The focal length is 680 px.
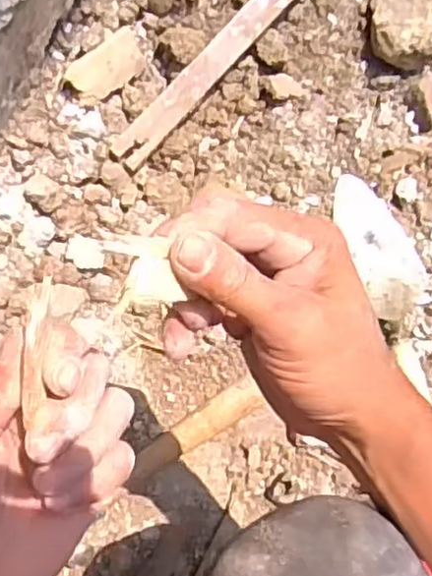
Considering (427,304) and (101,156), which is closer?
(101,156)

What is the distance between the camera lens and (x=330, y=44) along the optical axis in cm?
77.0

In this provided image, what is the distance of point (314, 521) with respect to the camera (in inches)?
12.23

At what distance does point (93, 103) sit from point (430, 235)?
0.389 meters

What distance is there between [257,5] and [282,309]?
1.739 ft

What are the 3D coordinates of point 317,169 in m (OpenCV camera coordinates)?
(0.111, -0.129, 0.741)

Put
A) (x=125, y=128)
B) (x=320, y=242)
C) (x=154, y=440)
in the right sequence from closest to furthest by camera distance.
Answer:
(x=320, y=242), (x=154, y=440), (x=125, y=128)

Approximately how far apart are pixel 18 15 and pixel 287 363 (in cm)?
41.2

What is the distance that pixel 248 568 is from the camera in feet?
0.968

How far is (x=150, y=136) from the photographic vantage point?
2.200 ft

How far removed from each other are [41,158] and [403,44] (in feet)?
1.327

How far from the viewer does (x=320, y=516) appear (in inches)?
12.31

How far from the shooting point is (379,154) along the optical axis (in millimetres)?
759

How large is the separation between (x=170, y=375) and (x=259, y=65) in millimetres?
350

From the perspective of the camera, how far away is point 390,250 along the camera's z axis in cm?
71.9

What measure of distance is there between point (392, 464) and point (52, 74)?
51.1cm

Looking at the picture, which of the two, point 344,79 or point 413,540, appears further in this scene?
point 344,79

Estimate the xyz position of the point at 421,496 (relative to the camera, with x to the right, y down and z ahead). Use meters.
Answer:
(0.092, 0.094, 0.300)

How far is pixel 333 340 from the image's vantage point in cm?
28.0

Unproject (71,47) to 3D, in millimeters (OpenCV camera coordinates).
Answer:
(-142, -236, 667)

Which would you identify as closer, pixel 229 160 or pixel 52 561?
pixel 52 561

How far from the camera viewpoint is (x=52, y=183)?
0.649m

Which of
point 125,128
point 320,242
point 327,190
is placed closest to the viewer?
point 320,242
